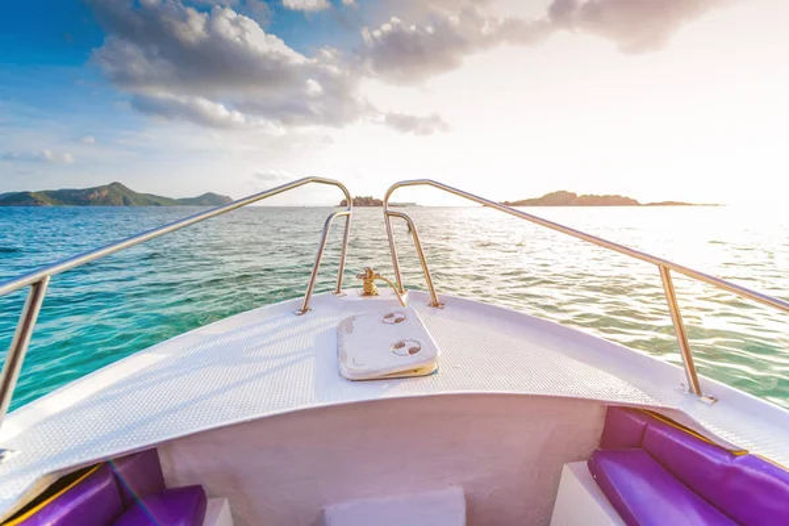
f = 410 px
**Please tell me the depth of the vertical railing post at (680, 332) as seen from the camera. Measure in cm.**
Depth: 128 cm.

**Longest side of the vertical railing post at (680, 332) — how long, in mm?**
Around 430 mm, longest side.

